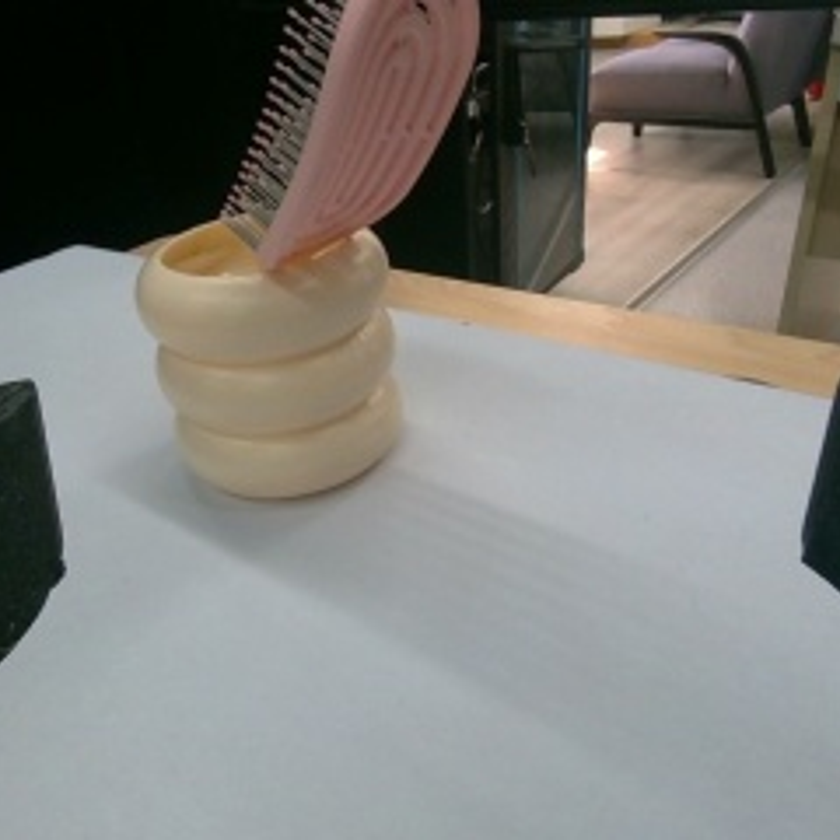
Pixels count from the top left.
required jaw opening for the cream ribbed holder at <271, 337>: 0.10 m
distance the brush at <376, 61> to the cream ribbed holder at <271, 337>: 0.10 m
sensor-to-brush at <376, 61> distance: 0.21 m
